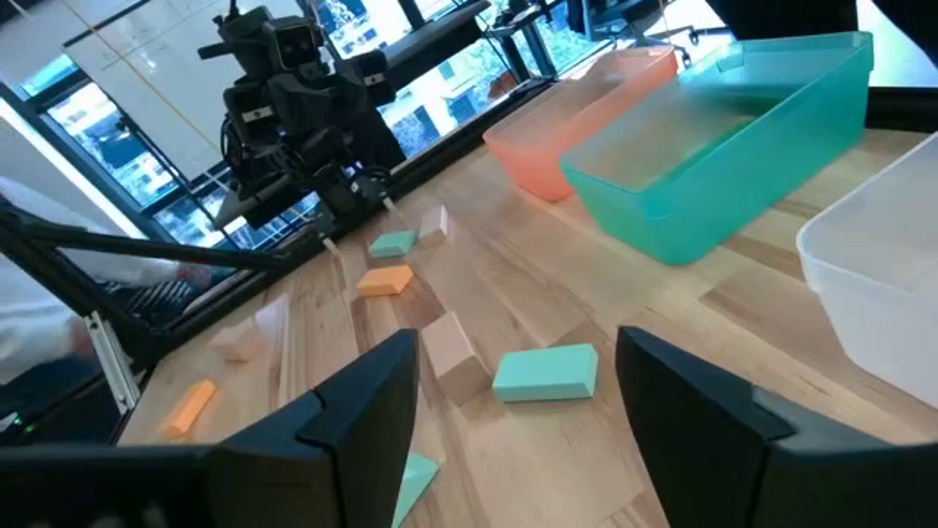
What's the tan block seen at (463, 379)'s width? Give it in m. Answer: 0.030
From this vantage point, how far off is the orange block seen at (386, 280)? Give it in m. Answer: 0.503
